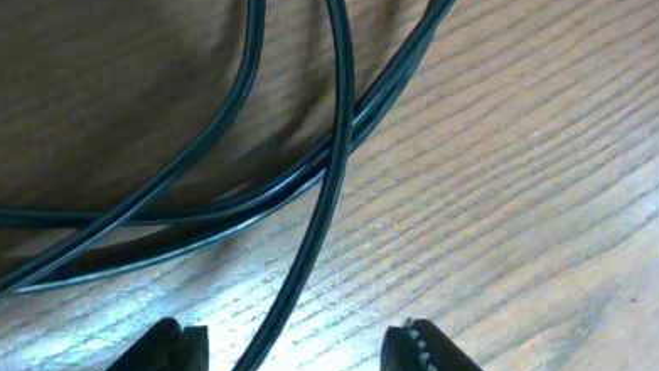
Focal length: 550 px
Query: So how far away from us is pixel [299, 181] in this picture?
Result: Pixel [299, 181] appears at a camera distance of 141 millimeters.
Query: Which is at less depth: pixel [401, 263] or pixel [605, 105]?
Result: Between pixel [401, 263] and pixel [605, 105], the lens is nearest to pixel [401, 263].
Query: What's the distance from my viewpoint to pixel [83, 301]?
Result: From the lens, pixel [83, 301] is about 126 millimeters away.
